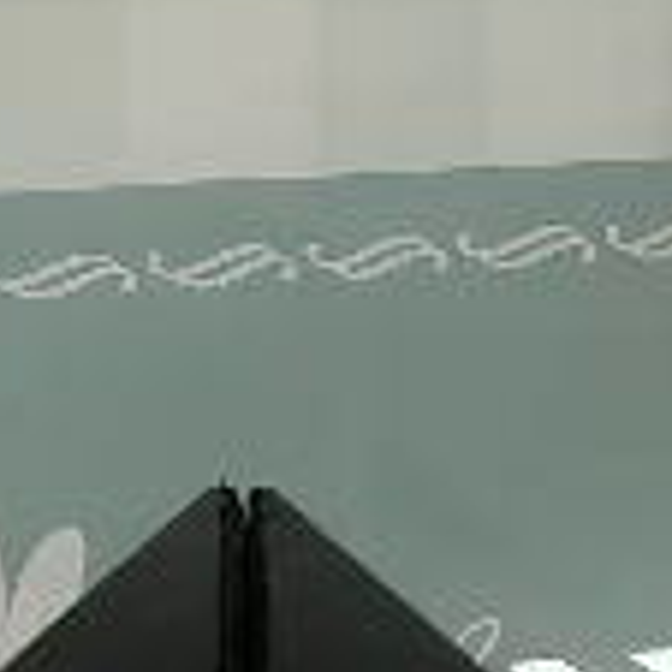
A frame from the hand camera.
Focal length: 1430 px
(1) distance camera pixel (365, 133)
Solution: 30.9 centimeters
(2) distance camera pixel (312, 478)
Solution: 32.8 centimeters
(3) What's the depth to pixel (74, 38)?
Solution: 28.7 centimeters
